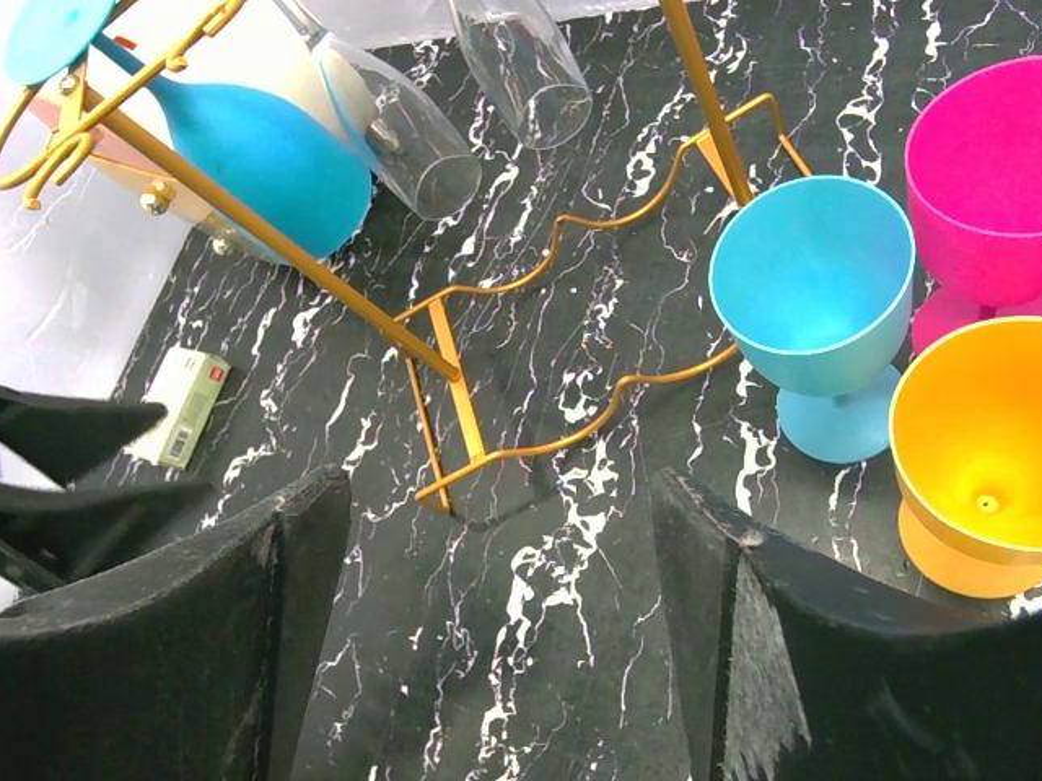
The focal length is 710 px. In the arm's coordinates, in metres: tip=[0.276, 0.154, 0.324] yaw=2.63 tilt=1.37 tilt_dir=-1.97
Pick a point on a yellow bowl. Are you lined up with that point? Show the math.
Yellow bowl: pixel (1037, 418)
Going straight down, the gripper lands at: (771, 647)
Offset right in the picture ≈ 0.137 m
Offset up in the picture ≈ 0.068 m
Picture right, in the arm's axes = (cos(yaw), sin(yaw)) = (cos(2.63), sin(2.63)) = (-0.872, 0.490)
Picture up, in the arm's axes = (-sin(yaw), cos(yaw)) = (-0.490, -0.872)
Move = offset right × picture right + offset up × picture up = 0.137 × (-0.872, 0.490) + 0.068 × (-0.490, -0.872) = (-0.153, 0.008) m
Target = tip + move = (0.276, 0.154) + (-0.153, 0.008) = (0.123, 0.162) m
Length of the move = √((-0.153)² + 0.008²) = 0.153 m
Lined up (within 0.02 m)? 0.153 ≥ 0.02, so no
